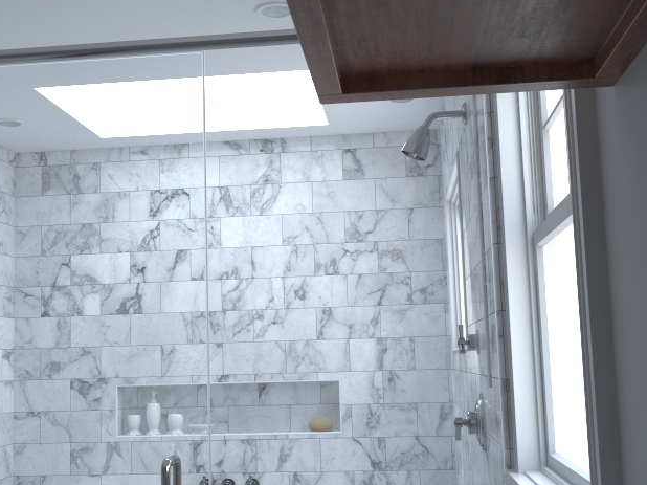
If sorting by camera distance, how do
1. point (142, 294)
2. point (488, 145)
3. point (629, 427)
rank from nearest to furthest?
point (629, 427)
point (488, 145)
point (142, 294)

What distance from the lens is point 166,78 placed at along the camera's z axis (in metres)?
6.82

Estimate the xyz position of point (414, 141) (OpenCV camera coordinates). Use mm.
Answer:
(598, -665, 6174)

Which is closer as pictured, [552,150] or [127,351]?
[552,150]

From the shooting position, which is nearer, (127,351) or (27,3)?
(27,3)

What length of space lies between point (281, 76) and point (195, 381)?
273 cm

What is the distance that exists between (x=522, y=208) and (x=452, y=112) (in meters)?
4.32

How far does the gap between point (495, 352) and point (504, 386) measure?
9.48 ft

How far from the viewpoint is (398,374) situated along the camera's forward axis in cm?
664

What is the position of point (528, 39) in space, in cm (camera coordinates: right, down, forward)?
(22, -22, 102)

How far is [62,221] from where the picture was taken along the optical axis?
711cm

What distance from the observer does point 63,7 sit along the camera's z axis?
2.98 m

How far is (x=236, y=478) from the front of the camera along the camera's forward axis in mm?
6058

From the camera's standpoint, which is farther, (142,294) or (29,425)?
(142,294)

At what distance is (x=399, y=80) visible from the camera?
1.12m

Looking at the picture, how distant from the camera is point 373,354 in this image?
6.68 m

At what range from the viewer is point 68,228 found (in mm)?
7072

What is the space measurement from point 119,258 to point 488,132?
5031mm

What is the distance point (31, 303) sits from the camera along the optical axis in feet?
22.2

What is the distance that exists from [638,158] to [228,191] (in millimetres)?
6341

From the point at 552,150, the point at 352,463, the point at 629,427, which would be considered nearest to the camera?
the point at 629,427

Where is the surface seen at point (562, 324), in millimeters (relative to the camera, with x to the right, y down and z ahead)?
(856, 293, 3360)

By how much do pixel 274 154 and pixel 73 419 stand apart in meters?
2.63
